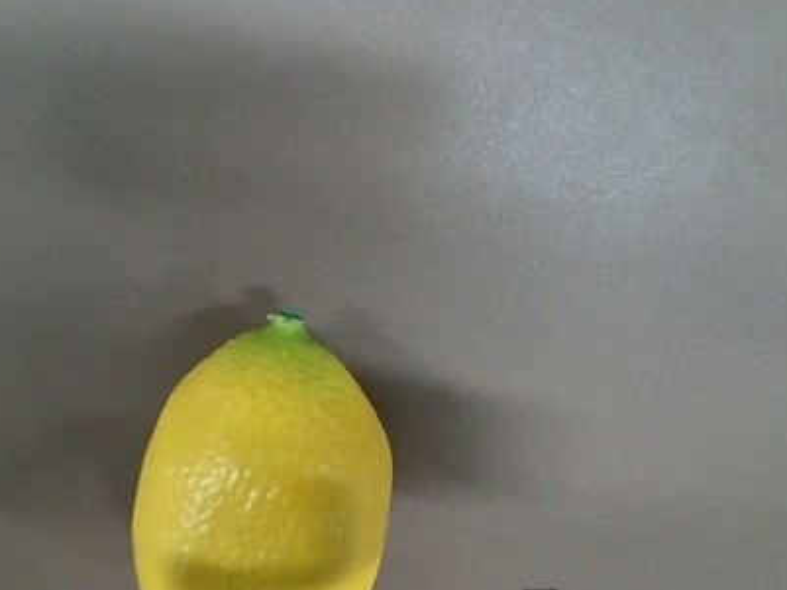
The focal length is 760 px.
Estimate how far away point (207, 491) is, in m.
0.167
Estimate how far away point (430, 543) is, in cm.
22.5
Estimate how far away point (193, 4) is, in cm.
18.6
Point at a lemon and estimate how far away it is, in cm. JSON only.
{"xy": [260, 518], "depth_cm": 16.5}
